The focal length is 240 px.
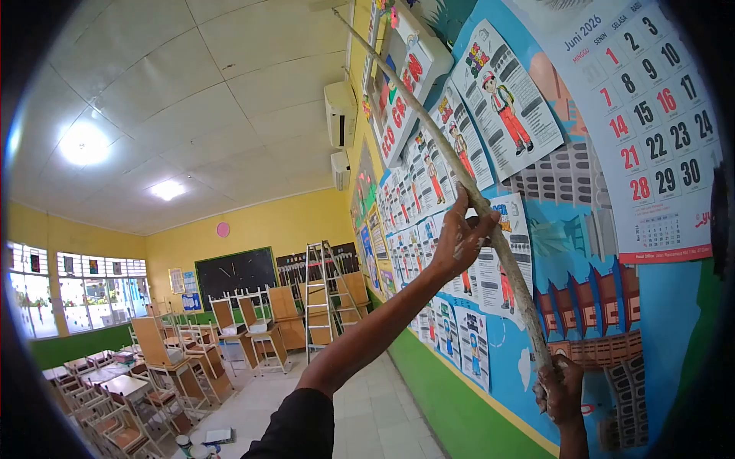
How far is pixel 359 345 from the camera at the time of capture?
300 mm

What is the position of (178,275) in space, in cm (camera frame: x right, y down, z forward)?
(-644.4, 177.5, 577.6)

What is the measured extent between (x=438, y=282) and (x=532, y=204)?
23.8 centimetres

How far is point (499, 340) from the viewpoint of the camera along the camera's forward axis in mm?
507

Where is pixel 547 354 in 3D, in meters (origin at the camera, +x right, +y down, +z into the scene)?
(0.266, 0.199, 0.234)

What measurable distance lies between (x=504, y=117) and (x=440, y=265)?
30.3cm

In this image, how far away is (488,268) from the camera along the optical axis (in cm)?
52.8

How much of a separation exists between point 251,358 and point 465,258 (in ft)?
16.31

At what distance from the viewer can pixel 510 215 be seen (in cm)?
43.0

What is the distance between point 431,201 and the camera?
2.642ft

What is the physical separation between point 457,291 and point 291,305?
4.88 m

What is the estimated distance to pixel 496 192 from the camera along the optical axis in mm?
466

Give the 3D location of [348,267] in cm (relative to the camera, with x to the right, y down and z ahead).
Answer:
(-52.1, 107.0, 545.3)

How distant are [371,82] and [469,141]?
93.3cm

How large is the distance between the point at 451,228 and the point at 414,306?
4.86 inches

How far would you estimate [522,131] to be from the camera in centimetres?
32.6

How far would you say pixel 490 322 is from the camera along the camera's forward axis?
21.63 inches

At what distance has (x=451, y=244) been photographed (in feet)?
1.03
